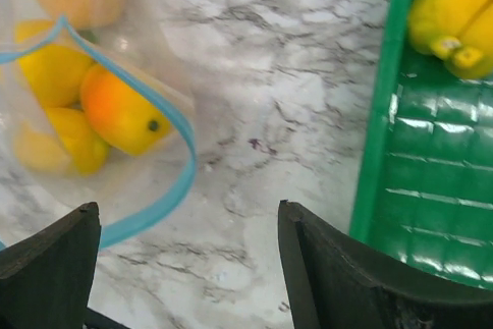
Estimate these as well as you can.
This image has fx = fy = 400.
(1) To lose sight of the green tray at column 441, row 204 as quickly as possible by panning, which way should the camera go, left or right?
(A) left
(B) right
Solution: (A) left
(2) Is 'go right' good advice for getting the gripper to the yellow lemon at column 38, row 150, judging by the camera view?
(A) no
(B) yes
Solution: (A) no
